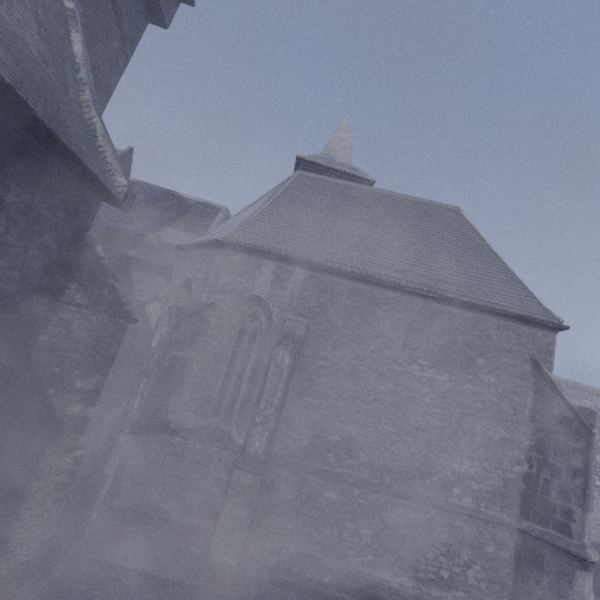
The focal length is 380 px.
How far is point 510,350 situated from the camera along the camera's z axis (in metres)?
10.2

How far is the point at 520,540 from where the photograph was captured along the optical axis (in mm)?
9238

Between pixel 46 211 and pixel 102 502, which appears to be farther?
pixel 102 502

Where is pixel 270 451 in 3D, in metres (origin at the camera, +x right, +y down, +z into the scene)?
(-0.71, 3.81, 10.10)

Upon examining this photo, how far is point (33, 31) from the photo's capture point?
6.19 m

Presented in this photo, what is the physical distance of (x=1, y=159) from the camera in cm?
523

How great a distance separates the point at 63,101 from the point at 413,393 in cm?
994

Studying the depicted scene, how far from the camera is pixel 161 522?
10043 millimetres

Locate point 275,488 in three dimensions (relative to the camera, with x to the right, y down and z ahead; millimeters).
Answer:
(-575, 4686, 10040)

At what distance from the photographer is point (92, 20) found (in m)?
9.18

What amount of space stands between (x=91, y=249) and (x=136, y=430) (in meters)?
4.69

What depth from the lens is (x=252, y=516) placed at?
9.30 meters

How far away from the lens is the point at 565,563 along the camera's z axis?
849 cm

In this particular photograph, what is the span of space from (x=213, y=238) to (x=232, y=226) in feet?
2.87

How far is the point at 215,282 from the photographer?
1144cm

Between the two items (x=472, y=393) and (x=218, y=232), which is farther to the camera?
(x=218, y=232)

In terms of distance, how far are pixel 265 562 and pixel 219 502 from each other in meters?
1.75

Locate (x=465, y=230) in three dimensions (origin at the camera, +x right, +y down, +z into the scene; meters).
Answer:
(6.11, -2.59, 13.30)

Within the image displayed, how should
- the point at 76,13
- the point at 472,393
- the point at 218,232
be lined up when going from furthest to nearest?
the point at 218,232
the point at 472,393
the point at 76,13

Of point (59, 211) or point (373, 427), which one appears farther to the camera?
point (373, 427)

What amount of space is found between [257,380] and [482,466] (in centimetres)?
628

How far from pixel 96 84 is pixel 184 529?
38.1 ft

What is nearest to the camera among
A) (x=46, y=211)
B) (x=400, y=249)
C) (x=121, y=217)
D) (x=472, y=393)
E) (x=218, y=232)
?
(x=46, y=211)
